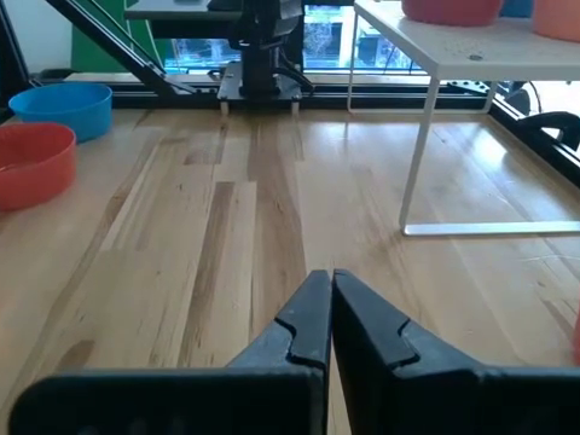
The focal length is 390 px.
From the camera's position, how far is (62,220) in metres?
0.371

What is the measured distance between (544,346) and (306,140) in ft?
1.163

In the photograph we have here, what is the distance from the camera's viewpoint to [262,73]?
0.586 meters

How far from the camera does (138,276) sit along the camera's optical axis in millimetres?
312

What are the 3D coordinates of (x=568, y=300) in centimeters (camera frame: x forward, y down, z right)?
(29.5, 6.3, 21.3)

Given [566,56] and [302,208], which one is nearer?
[566,56]

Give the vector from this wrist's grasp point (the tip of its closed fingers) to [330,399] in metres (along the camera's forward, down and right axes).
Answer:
(0.120, 0.087, 0.011)

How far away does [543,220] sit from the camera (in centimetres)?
38.1

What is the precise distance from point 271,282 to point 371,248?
95 mm

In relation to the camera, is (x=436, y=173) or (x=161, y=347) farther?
(x=436, y=173)

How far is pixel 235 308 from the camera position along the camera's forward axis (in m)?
0.286

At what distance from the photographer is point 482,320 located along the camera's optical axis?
0.911 ft

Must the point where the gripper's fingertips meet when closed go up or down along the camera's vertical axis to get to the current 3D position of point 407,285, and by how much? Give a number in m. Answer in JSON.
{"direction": "down", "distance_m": 0.034}

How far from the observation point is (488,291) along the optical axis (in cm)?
30.1

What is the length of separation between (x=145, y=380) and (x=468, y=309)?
29.4 cm

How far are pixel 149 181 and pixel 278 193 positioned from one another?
14.3 centimetres

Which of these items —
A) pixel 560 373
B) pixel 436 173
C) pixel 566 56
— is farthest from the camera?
pixel 436 173

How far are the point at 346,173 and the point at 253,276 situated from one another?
194 mm

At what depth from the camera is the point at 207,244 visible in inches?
13.58

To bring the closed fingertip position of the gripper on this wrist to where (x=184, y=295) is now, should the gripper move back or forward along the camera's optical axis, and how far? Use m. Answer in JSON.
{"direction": "forward", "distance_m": 0.186}

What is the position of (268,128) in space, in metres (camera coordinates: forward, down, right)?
(0.549, -0.123, -0.029)

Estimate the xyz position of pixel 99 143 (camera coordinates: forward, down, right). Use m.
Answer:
(0.505, -0.095, -0.243)

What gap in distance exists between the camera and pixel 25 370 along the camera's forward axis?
24.3cm

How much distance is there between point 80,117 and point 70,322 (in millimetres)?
303

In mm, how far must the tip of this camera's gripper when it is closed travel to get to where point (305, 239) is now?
242

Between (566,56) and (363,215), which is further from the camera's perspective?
(363,215)

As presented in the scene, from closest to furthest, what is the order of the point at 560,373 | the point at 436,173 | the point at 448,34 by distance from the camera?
the point at 560,373 < the point at 448,34 < the point at 436,173
